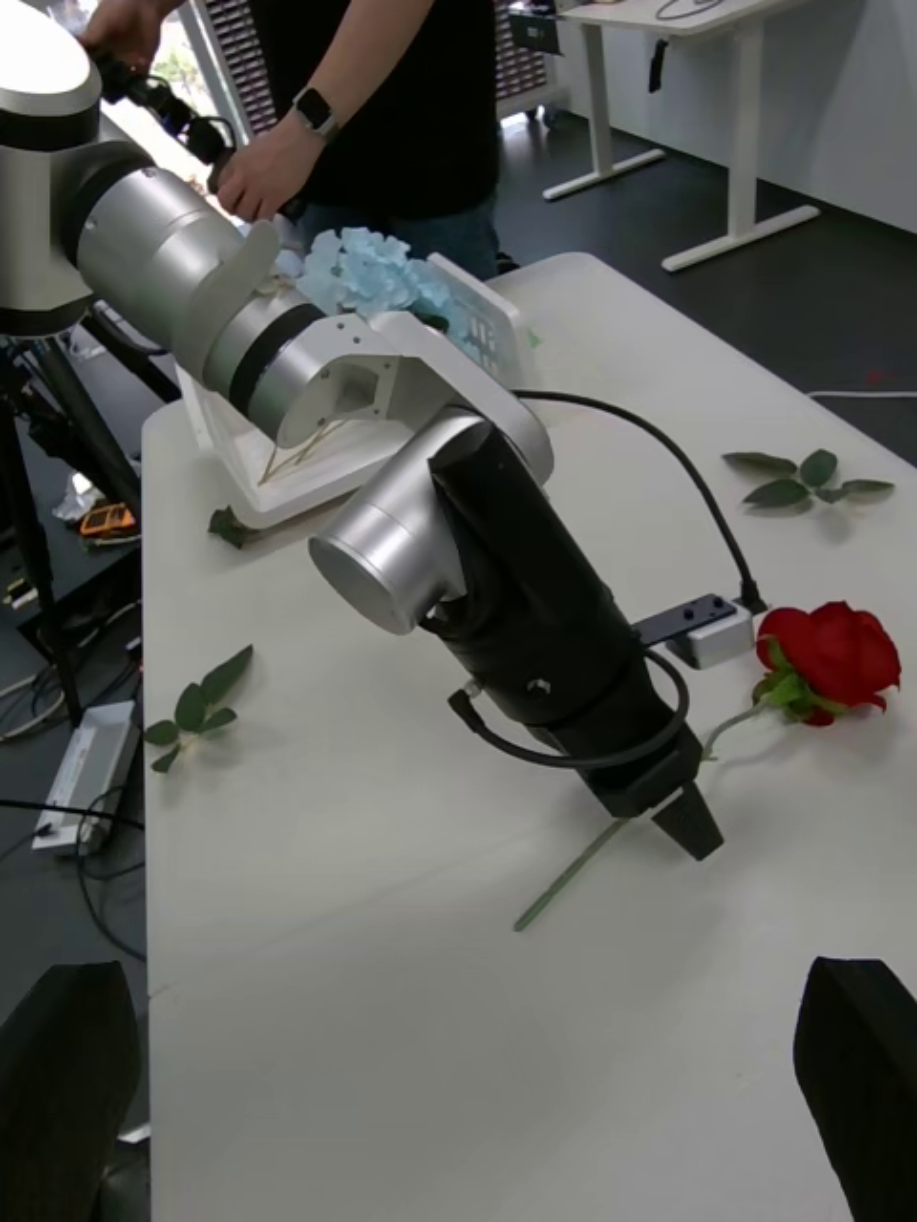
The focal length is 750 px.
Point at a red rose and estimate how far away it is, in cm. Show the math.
Pixel: (841, 655)
Endpoints: (816, 612), (843, 709)
Apparent size = √((843 − 816)² + (709 − 612)²) = 101 px
Real size ≈ 6.6 cm
Depth = focal length × real size / apparent size = 750 × 6.6 / 101 = 49.0 cm
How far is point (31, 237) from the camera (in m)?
0.381
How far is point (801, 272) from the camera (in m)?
2.386
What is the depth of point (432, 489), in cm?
33.1
